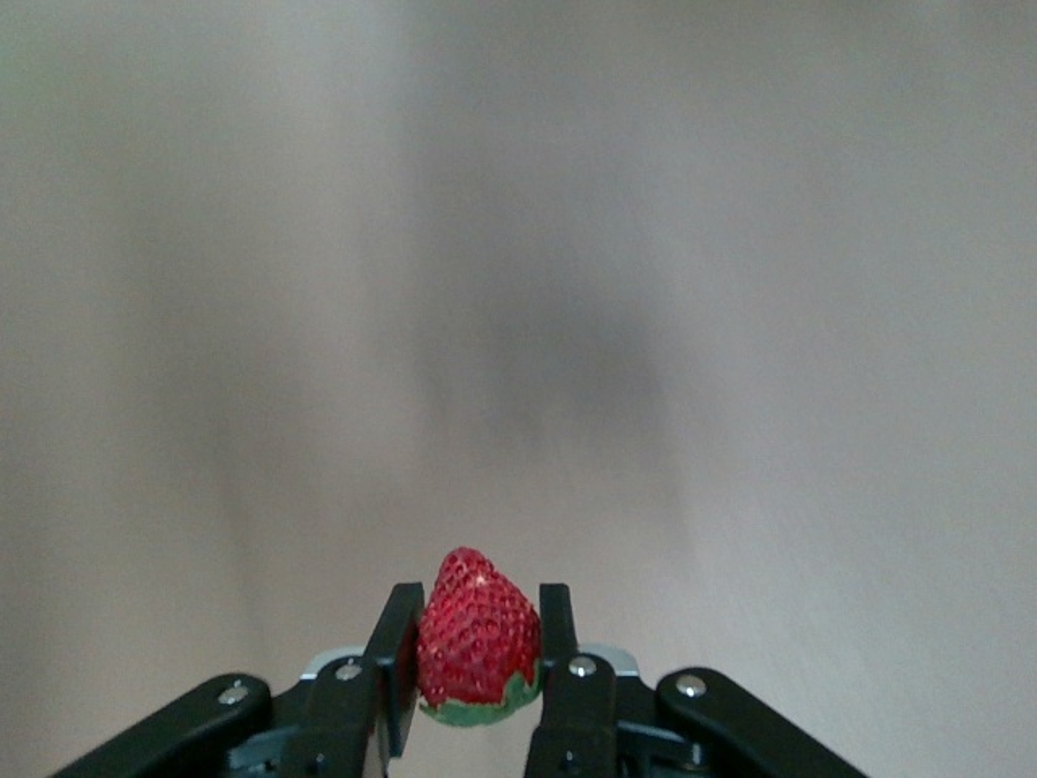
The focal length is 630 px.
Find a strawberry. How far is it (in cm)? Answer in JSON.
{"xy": [480, 624], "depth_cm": 13.2}
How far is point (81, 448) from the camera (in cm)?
29.9
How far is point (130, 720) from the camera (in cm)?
27.2
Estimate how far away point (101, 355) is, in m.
0.304
